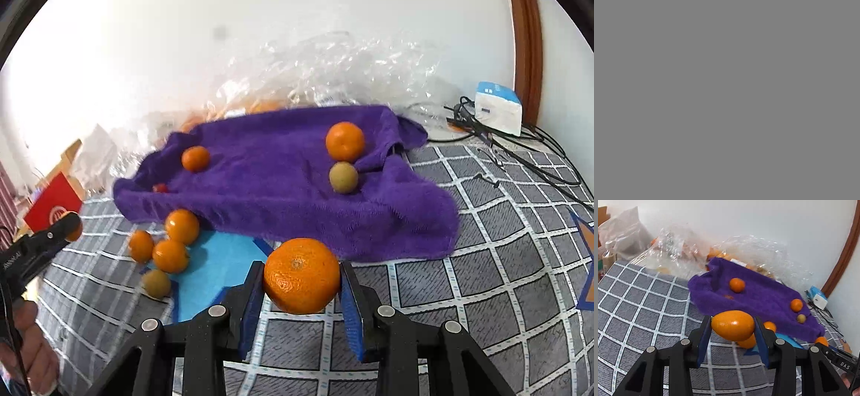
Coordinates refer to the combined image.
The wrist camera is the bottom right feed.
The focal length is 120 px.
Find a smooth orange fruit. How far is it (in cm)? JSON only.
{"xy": [733, 325], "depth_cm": 10.0}
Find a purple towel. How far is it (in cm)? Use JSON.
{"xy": [753, 301], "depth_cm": 30.5}
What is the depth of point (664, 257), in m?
0.265
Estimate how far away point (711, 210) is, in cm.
40.5
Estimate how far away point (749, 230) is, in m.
0.461
